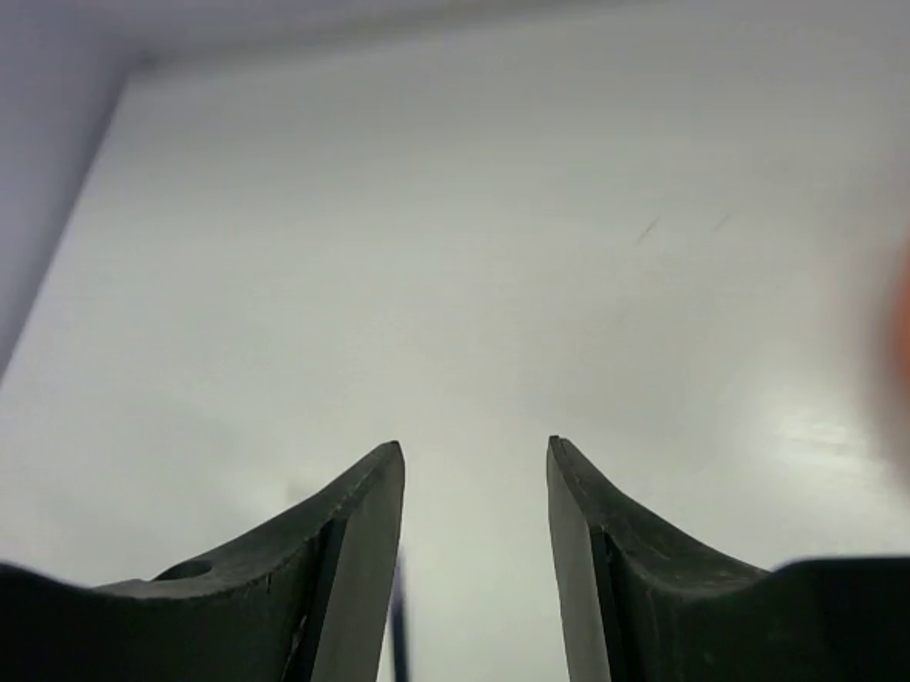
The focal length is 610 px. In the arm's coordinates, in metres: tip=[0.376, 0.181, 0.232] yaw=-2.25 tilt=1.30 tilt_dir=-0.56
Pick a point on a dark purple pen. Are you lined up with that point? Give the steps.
Dark purple pen: pixel (398, 668)
Spot straight below the gripper: (641, 546)
Error right in the image ≈ -0.146 m
Error up in the image ≈ -0.059 m
Image right, in the arm's axes = (cos(yaw), sin(yaw)) = (cos(-2.25), sin(-2.25)) = (-0.628, -0.778)
Image up, in the arm's axes = (-sin(yaw), cos(yaw)) = (0.778, -0.628)
Move = error right · image right + error up · image up = -0.146 · (-0.628, -0.778) + (-0.059) · (0.778, -0.628) = (0.046, 0.151) m
New position = tip + move = (0.376, 0.181) + (0.046, 0.151) = (0.422, 0.332) m
Distance to move = √(0.046² + 0.151²) = 0.158 m
Lined up (within 0.02 m)? 0.158 ≥ 0.02, so no
